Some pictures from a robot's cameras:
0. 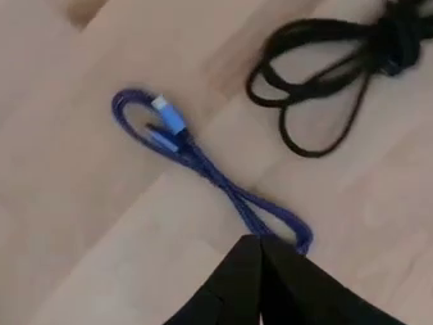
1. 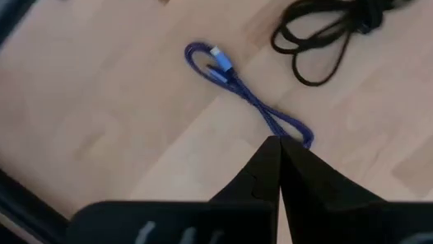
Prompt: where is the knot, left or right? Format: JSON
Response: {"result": "right"}

